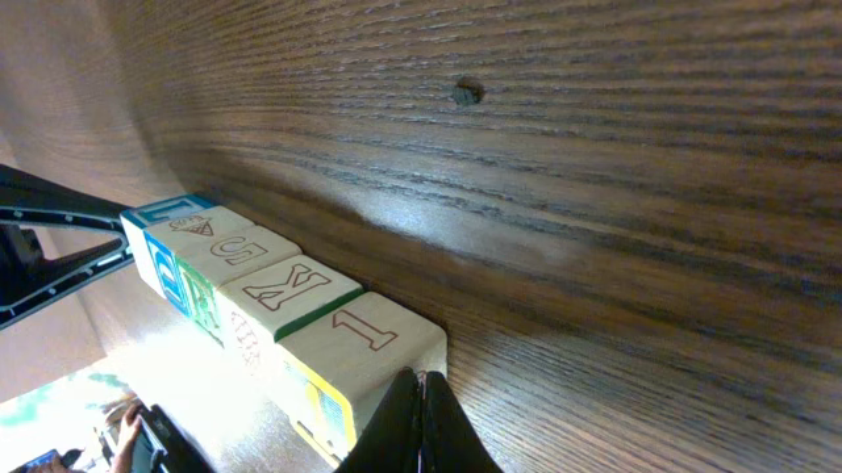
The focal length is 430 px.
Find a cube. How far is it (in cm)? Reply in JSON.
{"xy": [250, 248], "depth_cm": 14.1}
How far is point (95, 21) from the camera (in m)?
0.207
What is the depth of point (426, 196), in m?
0.096
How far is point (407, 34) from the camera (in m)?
0.085
